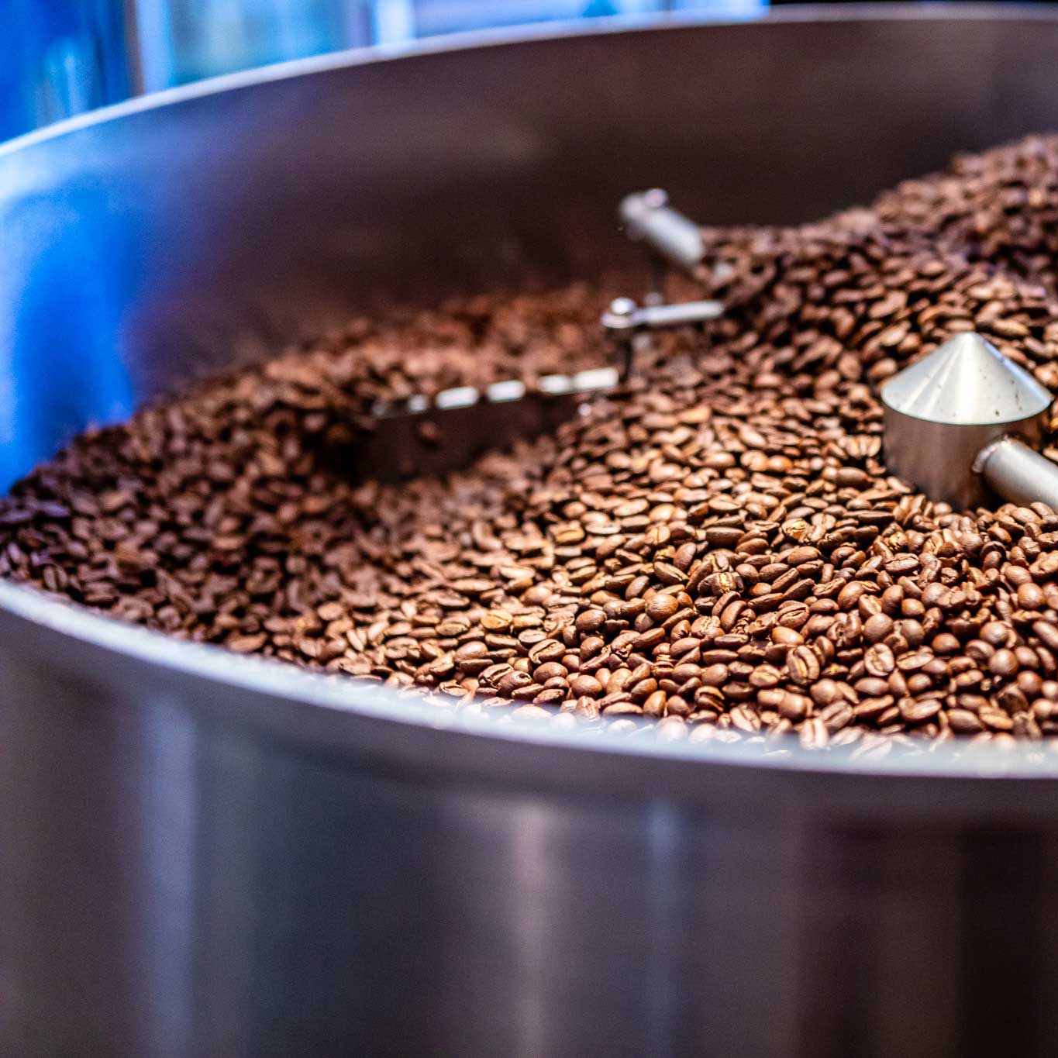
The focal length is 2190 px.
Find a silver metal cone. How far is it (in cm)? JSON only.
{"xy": [957, 416], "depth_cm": 72.6}
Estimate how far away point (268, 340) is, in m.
0.951
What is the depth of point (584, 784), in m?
0.500
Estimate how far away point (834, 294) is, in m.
0.829
